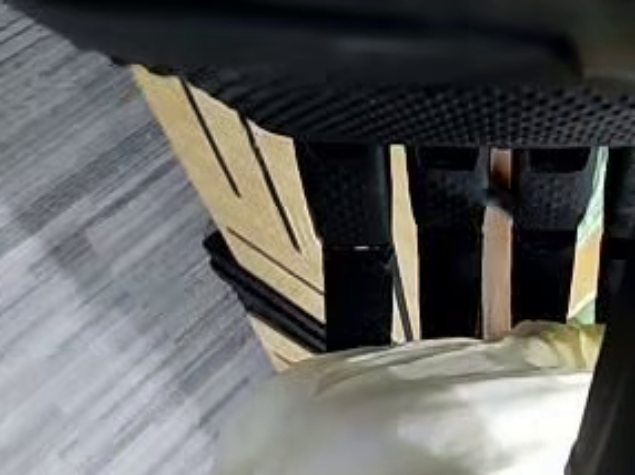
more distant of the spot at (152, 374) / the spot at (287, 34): spot at (152, 374)
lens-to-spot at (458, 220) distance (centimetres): 14
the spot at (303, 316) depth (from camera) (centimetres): 106
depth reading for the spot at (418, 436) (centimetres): 10
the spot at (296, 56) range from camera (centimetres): 7
